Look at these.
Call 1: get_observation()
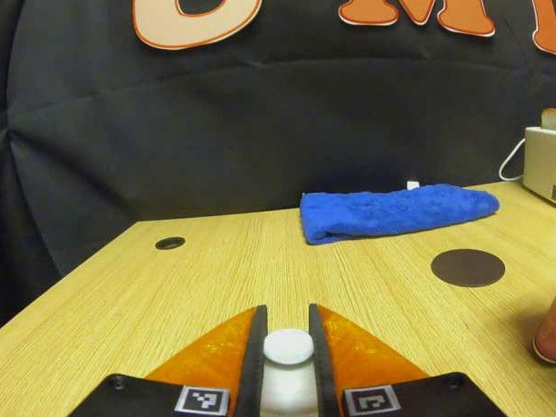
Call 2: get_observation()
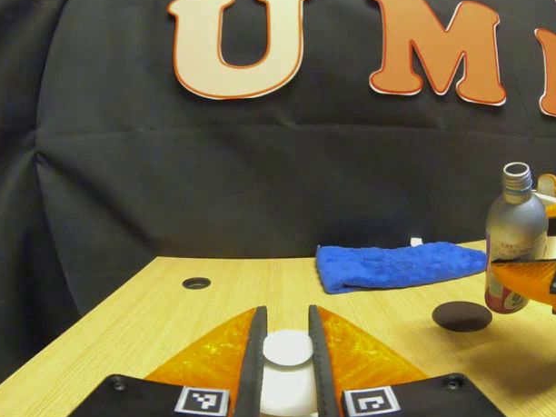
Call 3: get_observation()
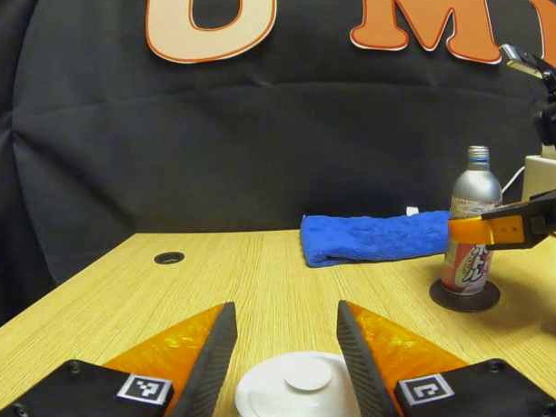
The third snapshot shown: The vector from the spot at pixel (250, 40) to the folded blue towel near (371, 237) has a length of 466 mm.
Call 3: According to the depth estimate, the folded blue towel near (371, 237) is 465 mm from the camera.
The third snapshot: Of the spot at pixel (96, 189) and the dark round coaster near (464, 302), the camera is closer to the dark round coaster near (464, 302).
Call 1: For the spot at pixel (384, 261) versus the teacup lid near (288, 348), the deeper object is the spot at pixel (384, 261).
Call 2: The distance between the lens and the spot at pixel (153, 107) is 554 mm.
